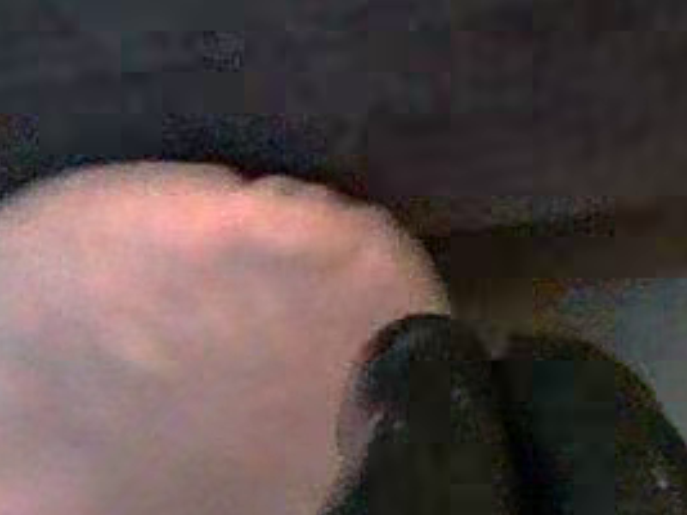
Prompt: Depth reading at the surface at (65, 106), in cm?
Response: It's roughly 25 cm from the lens.

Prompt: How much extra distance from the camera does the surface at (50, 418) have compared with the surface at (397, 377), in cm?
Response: 18 cm farther.

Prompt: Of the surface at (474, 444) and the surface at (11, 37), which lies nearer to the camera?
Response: It's the surface at (474, 444).

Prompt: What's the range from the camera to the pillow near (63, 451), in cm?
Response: It's about 27 cm away.

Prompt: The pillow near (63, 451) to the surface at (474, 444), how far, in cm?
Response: Just about 22 cm.

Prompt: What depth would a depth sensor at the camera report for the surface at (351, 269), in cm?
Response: 25 cm from the camera.

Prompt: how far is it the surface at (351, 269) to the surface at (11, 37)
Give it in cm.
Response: ~9 cm

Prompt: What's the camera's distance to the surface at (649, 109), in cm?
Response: Roughly 26 cm.

